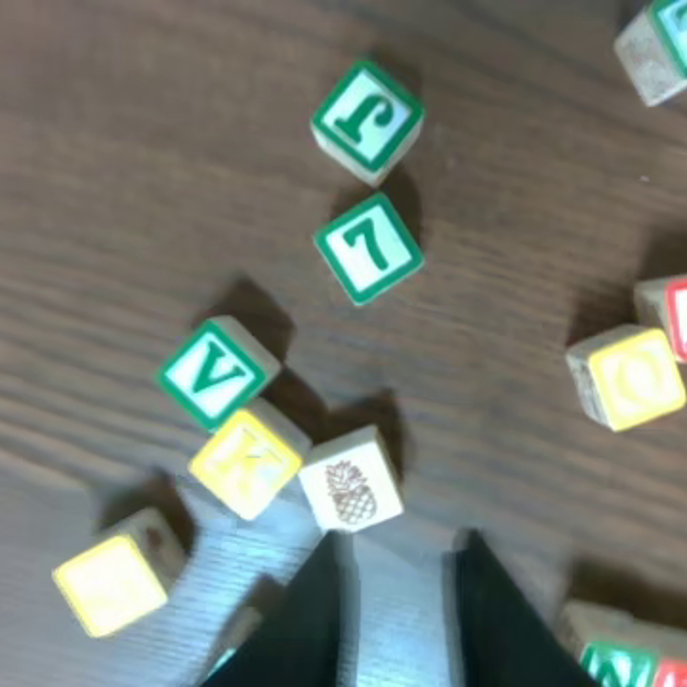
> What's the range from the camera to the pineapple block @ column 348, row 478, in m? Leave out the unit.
0.224
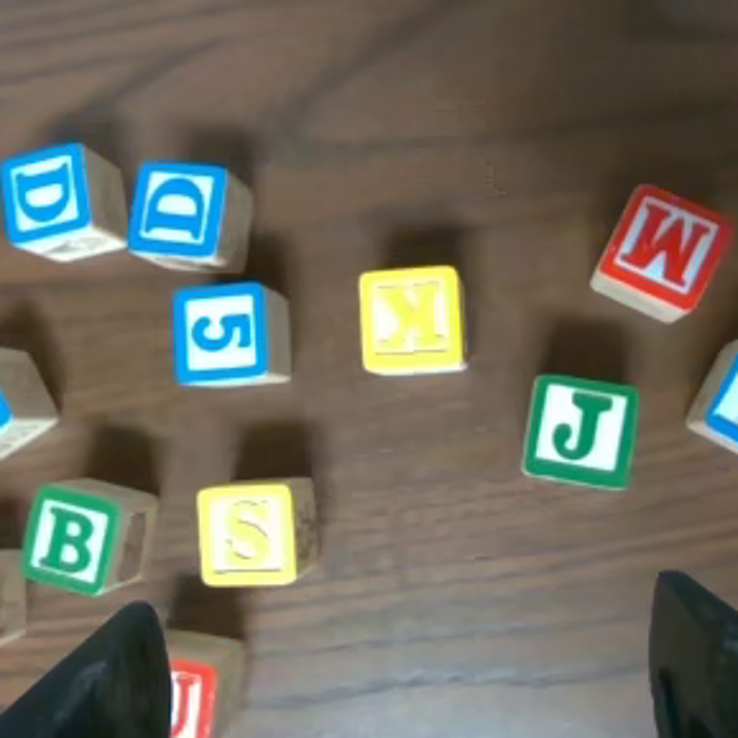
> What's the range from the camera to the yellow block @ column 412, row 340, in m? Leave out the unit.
0.251
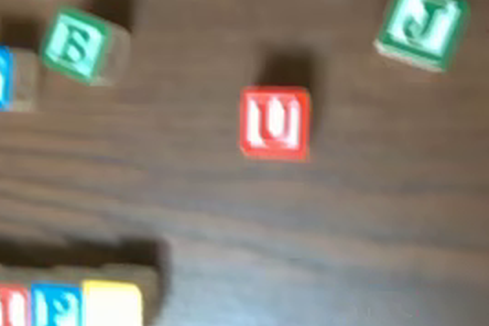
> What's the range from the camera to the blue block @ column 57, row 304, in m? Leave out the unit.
0.306
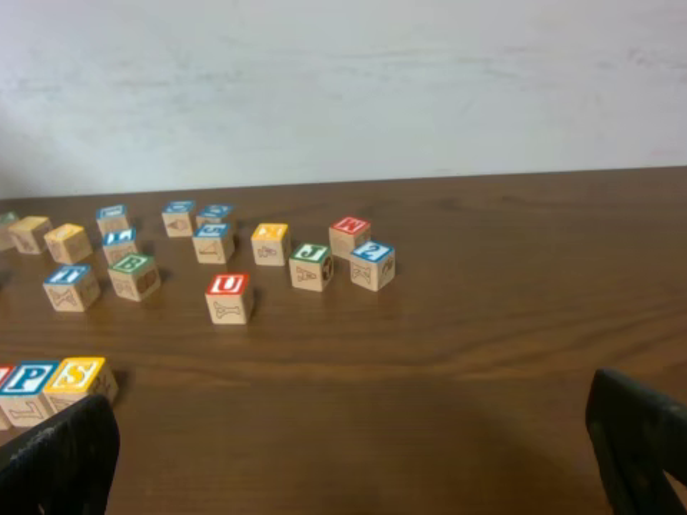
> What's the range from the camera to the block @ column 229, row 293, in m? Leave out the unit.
0.369
